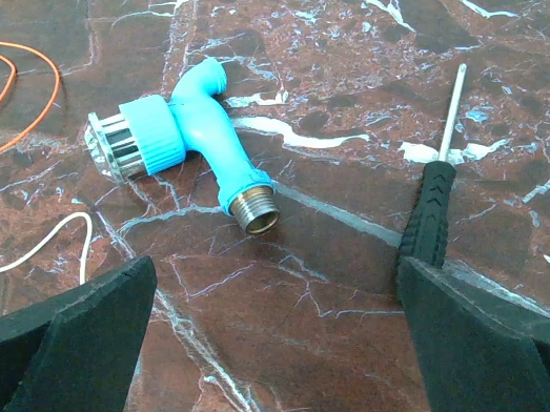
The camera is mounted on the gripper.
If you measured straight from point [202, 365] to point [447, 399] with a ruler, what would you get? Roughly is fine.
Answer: Around 0.11 m.
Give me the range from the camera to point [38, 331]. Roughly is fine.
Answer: Around 0.08 m.
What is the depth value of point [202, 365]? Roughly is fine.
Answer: Around 0.18 m.
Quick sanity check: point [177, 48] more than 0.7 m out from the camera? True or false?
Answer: False.
